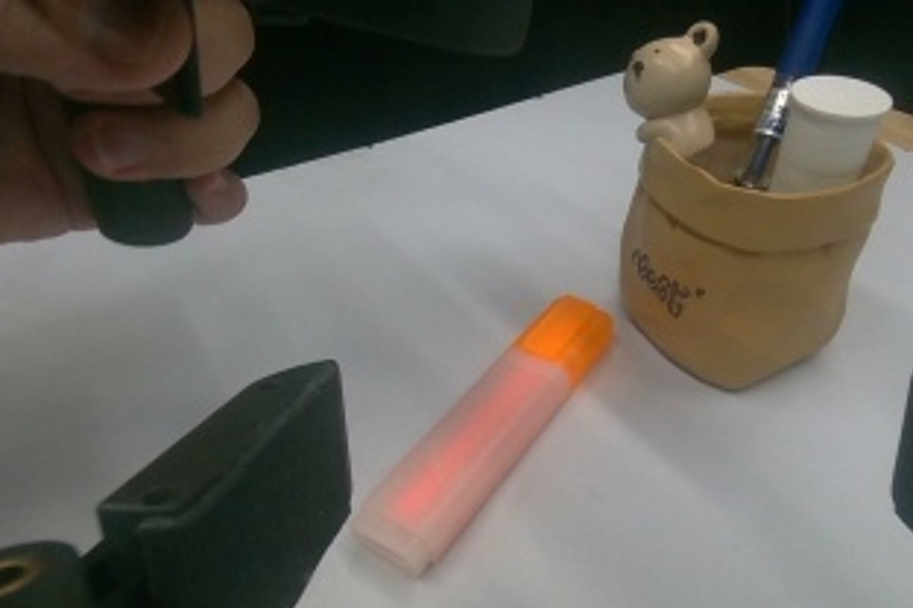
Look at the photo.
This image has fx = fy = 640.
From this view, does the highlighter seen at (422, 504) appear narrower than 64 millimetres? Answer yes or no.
Yes
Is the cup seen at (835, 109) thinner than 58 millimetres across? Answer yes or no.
Yes
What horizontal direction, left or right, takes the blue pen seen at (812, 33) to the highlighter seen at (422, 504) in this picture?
Left
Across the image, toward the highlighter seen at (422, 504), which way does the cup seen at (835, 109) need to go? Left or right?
Left
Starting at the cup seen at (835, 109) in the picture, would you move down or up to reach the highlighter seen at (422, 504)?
Down
